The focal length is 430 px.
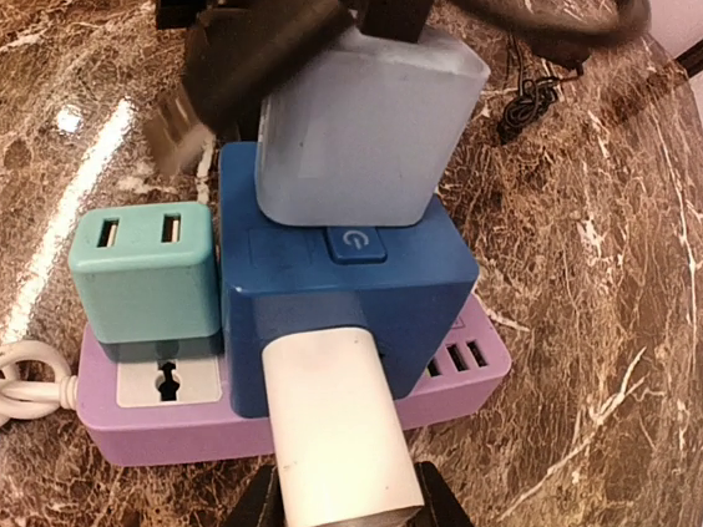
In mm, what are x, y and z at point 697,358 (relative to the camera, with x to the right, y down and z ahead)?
(311, 84, 290)

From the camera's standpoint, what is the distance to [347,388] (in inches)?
3.42

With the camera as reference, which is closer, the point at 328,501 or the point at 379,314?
the point at 328,501

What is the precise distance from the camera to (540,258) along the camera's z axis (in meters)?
0.242

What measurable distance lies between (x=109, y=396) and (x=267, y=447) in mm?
55

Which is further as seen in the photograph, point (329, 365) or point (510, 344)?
point (510, 344)

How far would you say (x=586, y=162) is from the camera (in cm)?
28.3

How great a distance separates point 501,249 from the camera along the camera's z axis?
23.2cm

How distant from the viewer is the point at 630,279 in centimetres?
27.1

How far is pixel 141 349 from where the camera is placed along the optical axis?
12.2cm

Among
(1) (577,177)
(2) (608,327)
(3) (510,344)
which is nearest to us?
(3) (510,344)

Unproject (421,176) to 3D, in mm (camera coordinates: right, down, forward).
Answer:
(16, -20, 94)

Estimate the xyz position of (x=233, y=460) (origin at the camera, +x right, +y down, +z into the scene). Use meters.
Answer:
(-0.049, 0.082, 0.161)

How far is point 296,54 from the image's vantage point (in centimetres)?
6.3

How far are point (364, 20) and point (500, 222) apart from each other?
0.188 m

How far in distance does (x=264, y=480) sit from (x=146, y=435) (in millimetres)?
54

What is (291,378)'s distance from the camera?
8.8cm

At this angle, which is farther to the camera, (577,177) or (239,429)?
(577,177)

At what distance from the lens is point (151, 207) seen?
0.350 feet

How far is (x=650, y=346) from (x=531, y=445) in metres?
0.142

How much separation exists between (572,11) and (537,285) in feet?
1.058

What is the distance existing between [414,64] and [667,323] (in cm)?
33.1

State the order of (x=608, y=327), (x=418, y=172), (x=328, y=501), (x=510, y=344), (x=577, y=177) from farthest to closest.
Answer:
1. (x=577, y=177)
2. (x=608, y=327)
3. (x=510, y=344)
4. (x=418, y=172)
5. (x=328, y=501)
